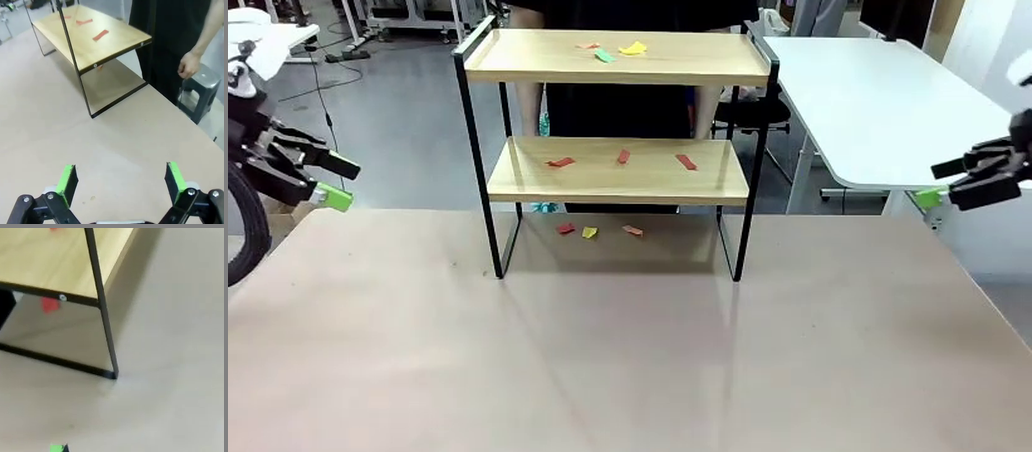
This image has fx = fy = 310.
<question>How far from the camera would you say the point at [146, 333] is?</question>
<answer>Roughly 440 millimetres.</answer>
<question>Work out how far the shelf located at [64, 241] is from the camera's viewpoint.</question>
<answer>Roughly 319 millimetres.</answer>
<question>Could you work out the distance between the point at [102, 311] and the shelf located at [64, 241]?</question>
<answer>Roughly 97 millimetres.</answer>
<question>From where the camera stands, is the point at [144, 383] or the point at [102, 311] closer?</question>
<answer>The point at [102, 311].</answer>
<question>what is distance between the point at [212, 283] and the point at [144, 383]</question>
<answer>Roughly 215 millimetres.</answer>
<question>Depth of the point at [144, 336] from the viewer?</question>
<answer>Roughly 438 millimetres.</answer>
